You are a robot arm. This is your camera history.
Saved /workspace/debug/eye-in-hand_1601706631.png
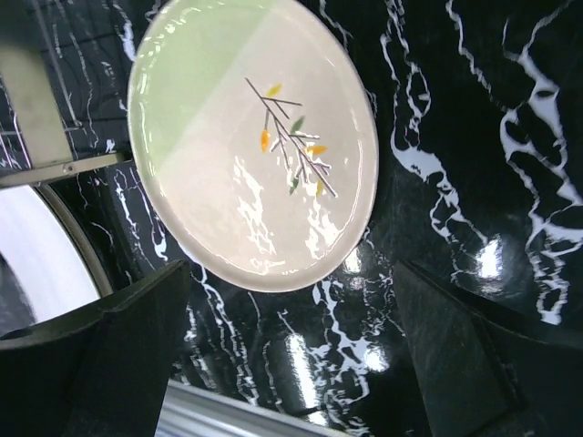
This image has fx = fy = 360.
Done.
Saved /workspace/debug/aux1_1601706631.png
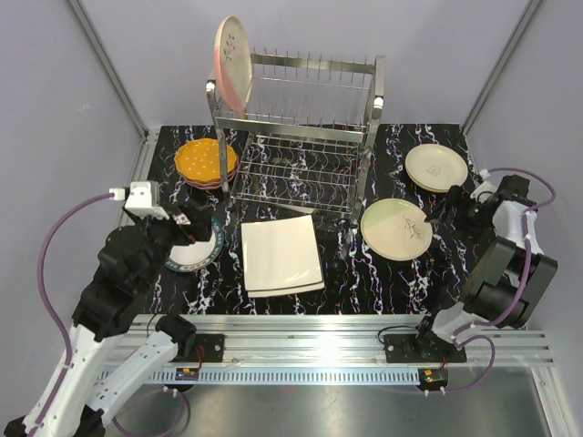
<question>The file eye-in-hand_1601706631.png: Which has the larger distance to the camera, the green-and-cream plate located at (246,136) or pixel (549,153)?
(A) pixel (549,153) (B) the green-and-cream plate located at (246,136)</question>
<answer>B</answer>
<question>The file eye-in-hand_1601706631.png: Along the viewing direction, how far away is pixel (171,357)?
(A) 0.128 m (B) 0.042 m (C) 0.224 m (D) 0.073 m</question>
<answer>A</answer>
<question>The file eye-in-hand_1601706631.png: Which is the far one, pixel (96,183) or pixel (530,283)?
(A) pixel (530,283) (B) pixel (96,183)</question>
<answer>B</answer>
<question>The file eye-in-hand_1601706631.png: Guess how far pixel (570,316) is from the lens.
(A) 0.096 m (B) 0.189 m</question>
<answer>B</answer>
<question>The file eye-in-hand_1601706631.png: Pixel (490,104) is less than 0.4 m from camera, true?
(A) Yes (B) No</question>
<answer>A</answer>
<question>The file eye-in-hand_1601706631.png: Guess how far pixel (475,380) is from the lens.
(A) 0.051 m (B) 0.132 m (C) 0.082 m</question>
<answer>C</answer>
